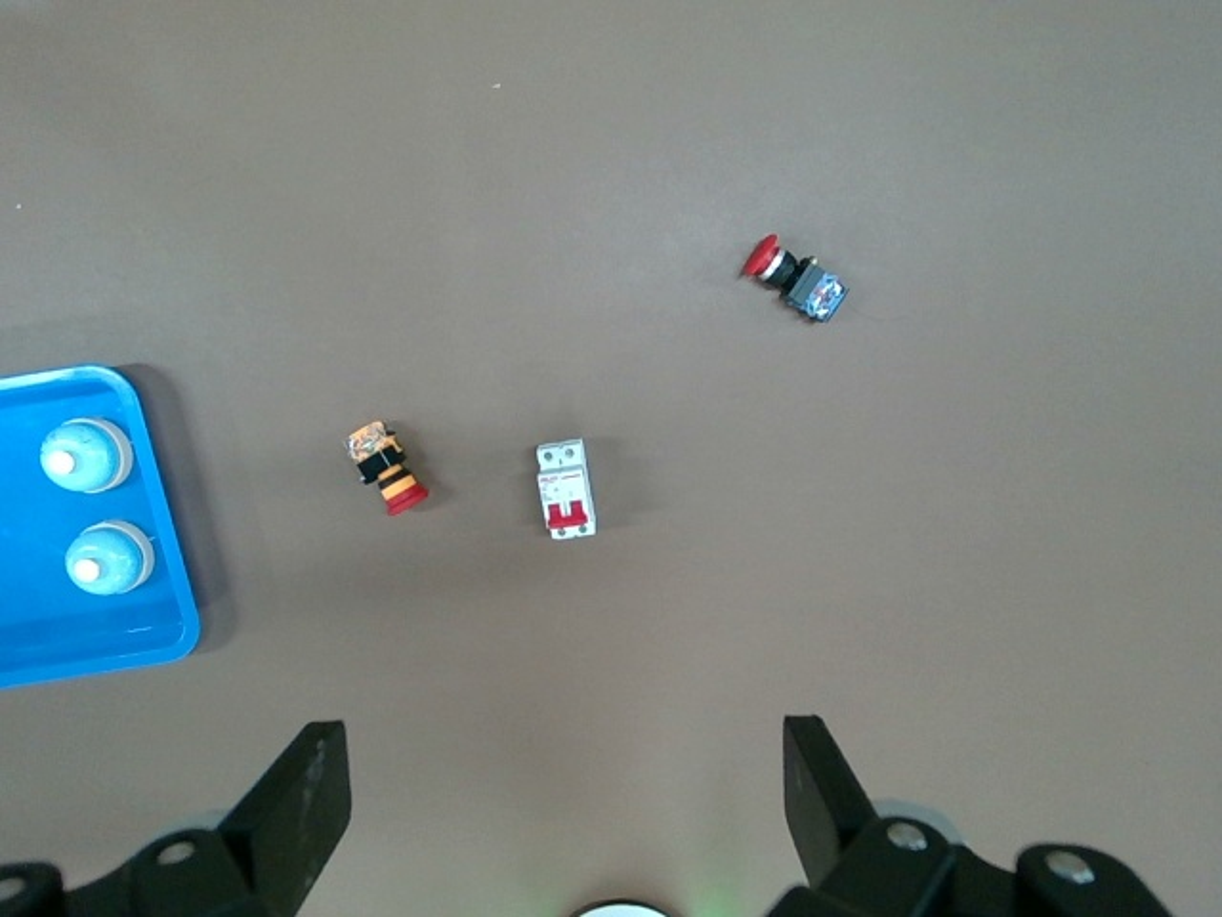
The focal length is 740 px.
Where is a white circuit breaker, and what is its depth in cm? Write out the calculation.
Position in the image: (566, 497)
Edges: (558, 442), (572, 538)
Apparent span = sqrt((572 - 558)^2 + (538 - 442)^2) = 97 px
Physical span ≈ 7.8 cm
Distance from the camera = focal length * physical span / apparent span = 740 * 7.8 / 97 = 59.5 cm
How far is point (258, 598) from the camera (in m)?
0.67
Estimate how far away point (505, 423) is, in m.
0.63
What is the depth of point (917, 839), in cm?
10.2
